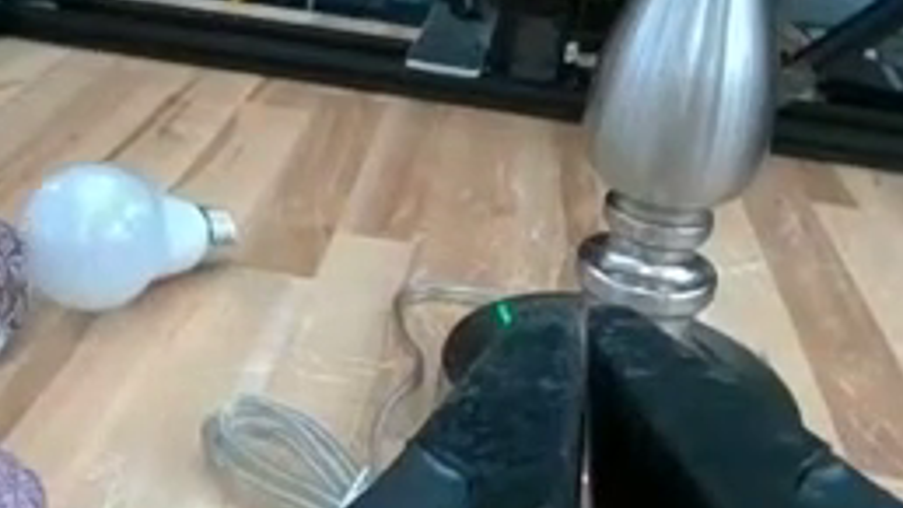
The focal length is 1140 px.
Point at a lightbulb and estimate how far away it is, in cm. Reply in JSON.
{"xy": [120, 236], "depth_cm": 44.3}
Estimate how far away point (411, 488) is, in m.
0.067
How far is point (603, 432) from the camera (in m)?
0.085
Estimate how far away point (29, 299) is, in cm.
46.5
